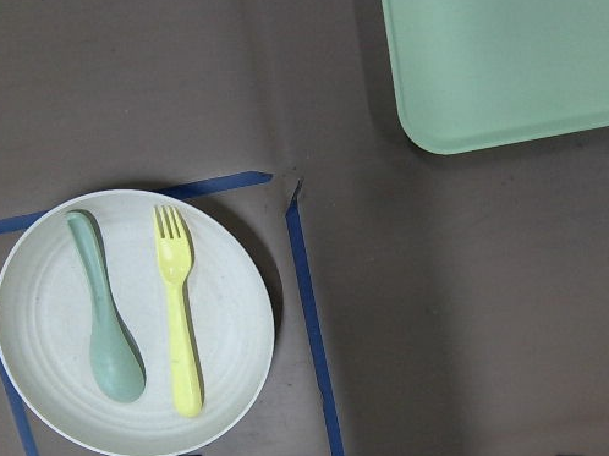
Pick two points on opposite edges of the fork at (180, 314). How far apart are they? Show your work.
True span ≈ 16.0 cm
Endpoints: (170, 206), (191, 416)
Apparent span = sqrt((191 - 170)^2 + (416 - 206)^2) = 211 px
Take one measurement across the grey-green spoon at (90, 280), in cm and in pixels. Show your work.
True span ≈ 15.0 cm
Endpoints: (69, 211), (127, 401)
Apparent span = sqrt((127 - 69)^2 + (401 - 211)^2) = 199 px
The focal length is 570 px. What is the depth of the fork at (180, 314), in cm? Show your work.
Depth = focal length * true span / apparent span = 570 * 16.0 / 211 = 43.2 cm
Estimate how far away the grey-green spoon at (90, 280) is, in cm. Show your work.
Depth = focal length * true span / apparent span = 570 * 15.0 / 199 = 43.0 cm
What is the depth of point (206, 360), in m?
0.443
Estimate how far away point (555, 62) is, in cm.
39.8
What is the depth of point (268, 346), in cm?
42.6
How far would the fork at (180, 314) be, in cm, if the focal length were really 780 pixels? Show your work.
Depth = focal length * true span / apparent span = 780 * 16.0 / 211 = 59.1 cm
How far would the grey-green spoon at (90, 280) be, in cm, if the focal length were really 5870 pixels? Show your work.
Depth = focal length * true span / apparent span = 5870 * 15.0 / 199 = 442.5 cm
